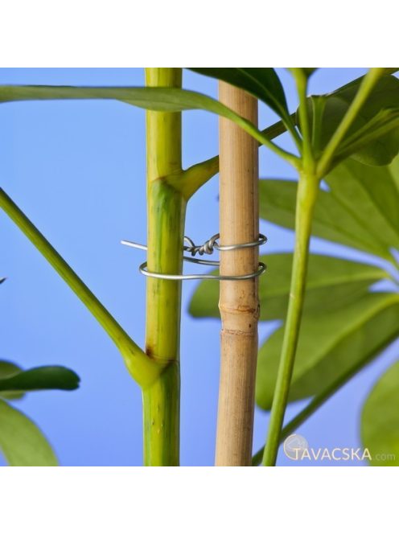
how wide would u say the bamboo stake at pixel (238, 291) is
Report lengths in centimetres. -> Around 0.8 centimetres across.
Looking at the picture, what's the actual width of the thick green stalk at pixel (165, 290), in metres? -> 0.009 metres
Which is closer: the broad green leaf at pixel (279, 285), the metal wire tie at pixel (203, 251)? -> The metal wire tie sits closer.
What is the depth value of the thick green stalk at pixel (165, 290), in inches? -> Depth: 10.8 inches.
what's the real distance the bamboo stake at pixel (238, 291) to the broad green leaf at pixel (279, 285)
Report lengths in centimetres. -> That's roughly 7.1 centimetres.
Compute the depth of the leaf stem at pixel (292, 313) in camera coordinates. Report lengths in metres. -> I'd say 0.260 metres.
